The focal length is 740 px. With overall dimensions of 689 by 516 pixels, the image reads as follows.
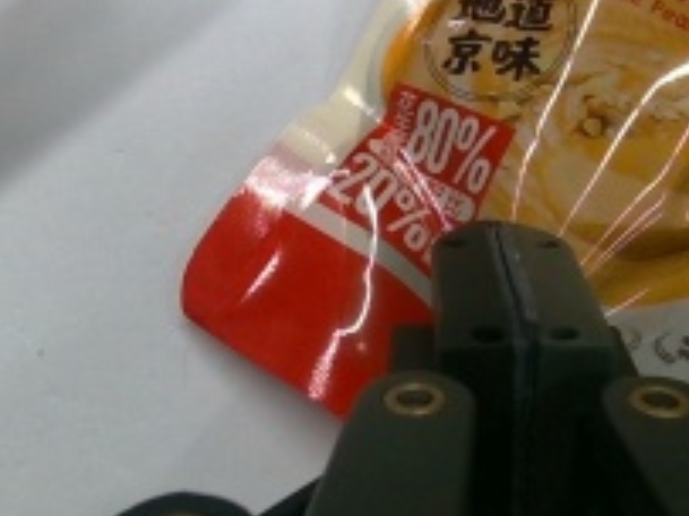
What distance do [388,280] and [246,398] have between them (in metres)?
0.028

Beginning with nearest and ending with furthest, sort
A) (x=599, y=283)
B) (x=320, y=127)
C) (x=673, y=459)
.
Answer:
(x=673, y=459)
(x=599, y=283)
(x=320, y=127)

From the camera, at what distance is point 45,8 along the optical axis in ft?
0.467

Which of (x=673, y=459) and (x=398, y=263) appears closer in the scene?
(x=673, y=459)

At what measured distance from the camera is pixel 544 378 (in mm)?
71

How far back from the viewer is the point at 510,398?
2.83 inches

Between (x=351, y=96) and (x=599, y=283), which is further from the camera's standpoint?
(x=351, y=96)

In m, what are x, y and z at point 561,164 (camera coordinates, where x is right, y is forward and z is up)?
(0.031, 0.102, 0.013)

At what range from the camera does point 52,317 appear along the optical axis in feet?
0.375

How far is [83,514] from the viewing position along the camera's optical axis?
0.101 meters

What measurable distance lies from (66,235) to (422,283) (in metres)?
0.057

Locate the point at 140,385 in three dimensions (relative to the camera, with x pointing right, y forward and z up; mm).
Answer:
(-29, 109, -18)

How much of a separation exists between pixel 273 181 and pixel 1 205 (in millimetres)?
43

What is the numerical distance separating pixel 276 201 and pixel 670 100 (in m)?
0.062

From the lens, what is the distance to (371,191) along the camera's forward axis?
0.364 feet

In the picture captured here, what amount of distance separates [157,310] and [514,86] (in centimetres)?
6.4

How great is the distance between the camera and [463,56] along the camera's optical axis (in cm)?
11.8

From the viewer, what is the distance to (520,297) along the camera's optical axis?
82 mm

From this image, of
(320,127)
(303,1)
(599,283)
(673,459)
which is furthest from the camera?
(303,1)

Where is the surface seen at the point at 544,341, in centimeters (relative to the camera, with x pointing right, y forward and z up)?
(2.0, 7.2, -0.8)

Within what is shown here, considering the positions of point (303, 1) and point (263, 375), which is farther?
point (303, 1)

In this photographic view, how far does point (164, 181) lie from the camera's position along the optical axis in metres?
0.126
